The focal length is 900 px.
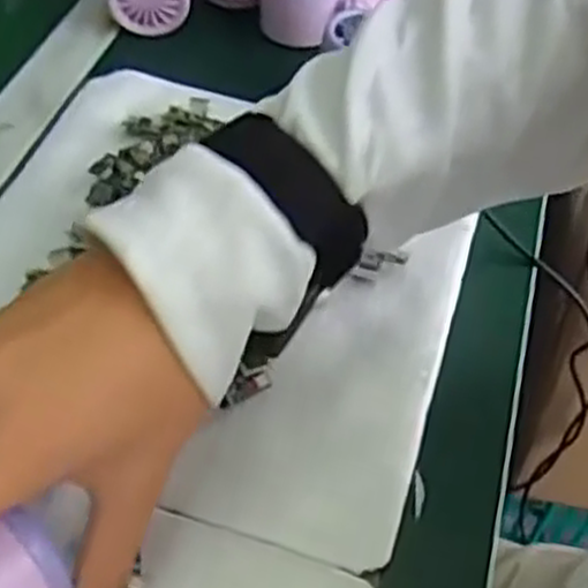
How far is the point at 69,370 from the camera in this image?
0.267 metres

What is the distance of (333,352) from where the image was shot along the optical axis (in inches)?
16.78

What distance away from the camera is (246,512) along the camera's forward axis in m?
0.376

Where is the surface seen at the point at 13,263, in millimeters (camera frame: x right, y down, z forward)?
(-142, -15, 448)

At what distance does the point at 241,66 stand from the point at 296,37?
0.045 meters

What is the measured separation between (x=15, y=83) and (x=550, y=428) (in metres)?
0.465

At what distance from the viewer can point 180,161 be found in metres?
0.310

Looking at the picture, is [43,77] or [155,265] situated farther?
[43,77]

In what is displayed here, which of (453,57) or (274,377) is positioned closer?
(453,57)

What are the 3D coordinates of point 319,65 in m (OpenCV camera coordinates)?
(0.010, -0.086, 0.336)

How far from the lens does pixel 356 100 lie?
0.317 meters

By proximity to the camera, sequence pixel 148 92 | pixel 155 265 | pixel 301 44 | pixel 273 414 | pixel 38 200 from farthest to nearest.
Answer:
pixel 301 44 > pixel 148 92 > pixel 38 200 > pixel 273 414 > pixel 155 265

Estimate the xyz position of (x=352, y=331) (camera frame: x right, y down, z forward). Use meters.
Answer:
(0.028, 0.018, 0.435)

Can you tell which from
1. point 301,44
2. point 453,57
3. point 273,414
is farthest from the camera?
point 301,44

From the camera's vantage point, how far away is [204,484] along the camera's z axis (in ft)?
1.254

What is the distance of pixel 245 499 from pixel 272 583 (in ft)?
0.128

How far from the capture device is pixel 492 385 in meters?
0.536

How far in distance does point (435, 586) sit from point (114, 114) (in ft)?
1.167

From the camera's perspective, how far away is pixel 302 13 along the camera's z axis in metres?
0.579

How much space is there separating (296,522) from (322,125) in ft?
0.546

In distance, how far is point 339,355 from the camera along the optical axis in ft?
1.397

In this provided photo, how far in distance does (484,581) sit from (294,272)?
354 millimetres

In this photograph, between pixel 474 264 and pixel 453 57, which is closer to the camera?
pixel 453 57
